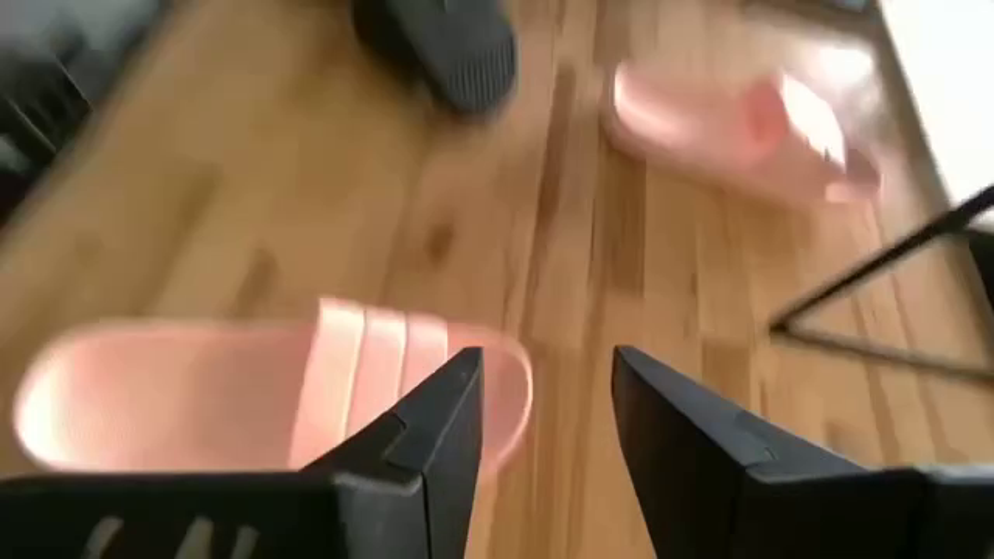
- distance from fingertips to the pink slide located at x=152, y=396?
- 260 mm
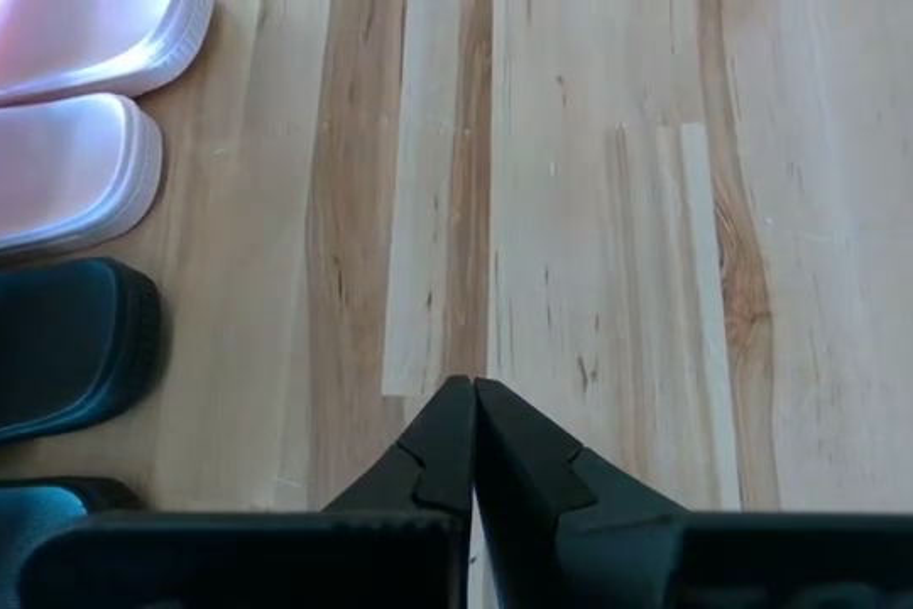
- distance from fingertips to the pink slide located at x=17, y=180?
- 303 mm
